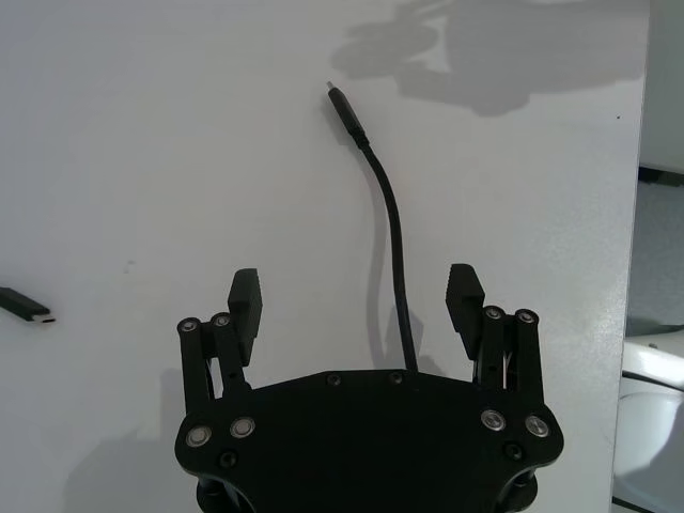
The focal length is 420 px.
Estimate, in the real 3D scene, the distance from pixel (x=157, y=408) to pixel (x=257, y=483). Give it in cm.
Roughly 10.3cm.
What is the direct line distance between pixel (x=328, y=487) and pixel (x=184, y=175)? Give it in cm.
16.6cm
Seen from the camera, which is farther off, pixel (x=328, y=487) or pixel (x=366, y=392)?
Pixel (x=366, y=392) lies farther out.
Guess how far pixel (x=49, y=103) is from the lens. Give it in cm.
Close to 21.4cm.
